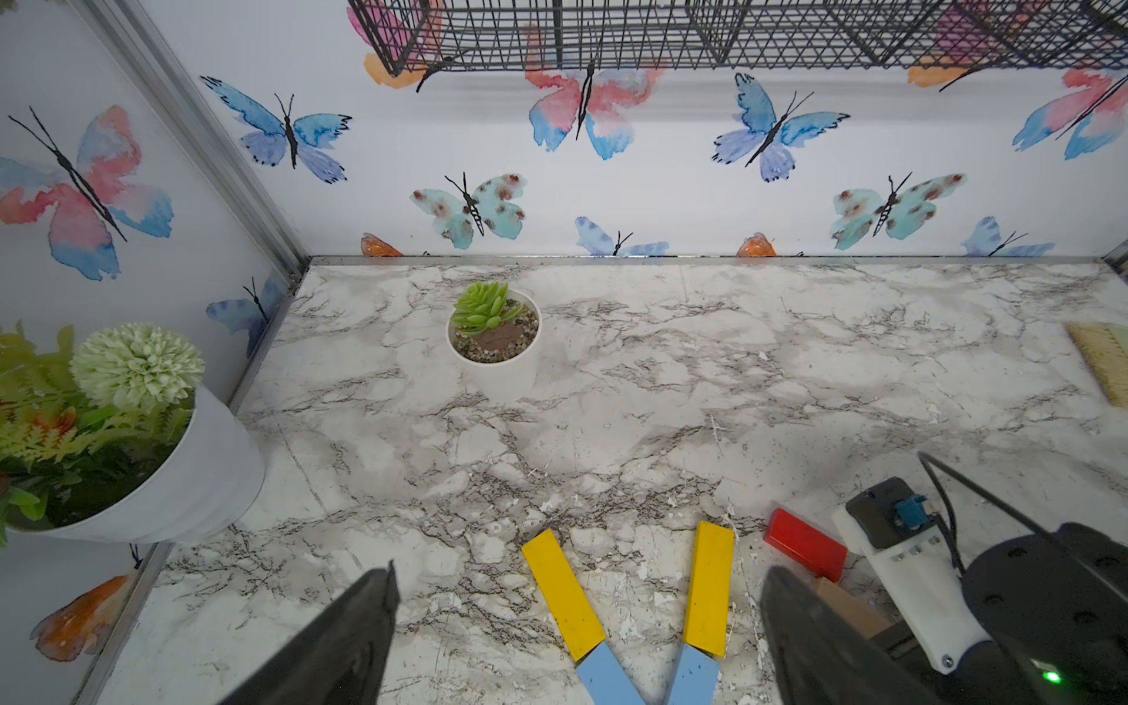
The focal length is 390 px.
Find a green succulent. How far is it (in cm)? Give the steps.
Pixel: (483, 309)
Edges: (453, 321), (507, 294)
Apparent size = √((507 - 453)² + (321 - 294)²) = 60 px
True size ≈ 5.5 cm
Distance = focal length × true size / apparent size = 390 × 5.5 / 60 = 35.8 cm
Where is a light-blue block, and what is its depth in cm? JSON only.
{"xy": [597, 681], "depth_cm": 29.5}
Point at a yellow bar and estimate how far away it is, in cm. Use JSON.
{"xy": [561, 591], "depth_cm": 32.6}
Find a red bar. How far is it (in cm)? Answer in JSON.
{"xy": [801, 541], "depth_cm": 34.4}
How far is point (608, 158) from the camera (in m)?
0.476
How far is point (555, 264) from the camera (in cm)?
55.0
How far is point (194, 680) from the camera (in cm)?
31.0
